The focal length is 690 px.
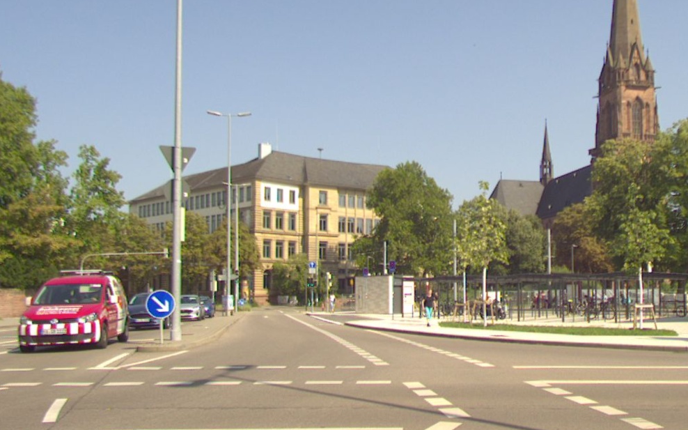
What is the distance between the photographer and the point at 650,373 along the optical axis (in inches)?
410

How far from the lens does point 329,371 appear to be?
37.4 ft

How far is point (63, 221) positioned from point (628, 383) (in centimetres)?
6639

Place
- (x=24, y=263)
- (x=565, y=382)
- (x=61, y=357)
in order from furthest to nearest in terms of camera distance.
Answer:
(x=24, y=263)
(x=61, y=357)
(x=565, y=382)

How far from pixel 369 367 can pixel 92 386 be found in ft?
14.3

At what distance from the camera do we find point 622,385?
9221 millimetres

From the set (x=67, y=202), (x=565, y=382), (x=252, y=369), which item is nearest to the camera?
(x=565, y=382)

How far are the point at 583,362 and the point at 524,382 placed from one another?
3249 millimetres

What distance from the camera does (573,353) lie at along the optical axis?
48.5ft

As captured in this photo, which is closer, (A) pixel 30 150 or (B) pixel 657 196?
(A) pixel 30 150

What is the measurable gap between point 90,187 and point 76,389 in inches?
2483

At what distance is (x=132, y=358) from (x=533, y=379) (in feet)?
29.2

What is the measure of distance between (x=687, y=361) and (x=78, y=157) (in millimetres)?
64720

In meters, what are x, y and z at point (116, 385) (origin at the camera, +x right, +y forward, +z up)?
(-3.21, 10.30, -2.37)

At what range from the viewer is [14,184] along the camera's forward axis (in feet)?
227

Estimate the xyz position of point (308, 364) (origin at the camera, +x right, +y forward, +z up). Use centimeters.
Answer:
(-60, 1254, -263)

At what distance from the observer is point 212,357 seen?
46.6 ft

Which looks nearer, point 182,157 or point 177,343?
point 177,343

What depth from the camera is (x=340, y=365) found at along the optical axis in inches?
477

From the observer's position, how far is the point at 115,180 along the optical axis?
71.5m

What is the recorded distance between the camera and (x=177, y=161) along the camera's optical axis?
17306 mm

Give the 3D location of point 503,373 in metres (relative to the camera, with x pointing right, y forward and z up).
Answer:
(2.56, 10.74, -2.45)

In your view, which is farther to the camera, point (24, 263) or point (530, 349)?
point (24, 263)
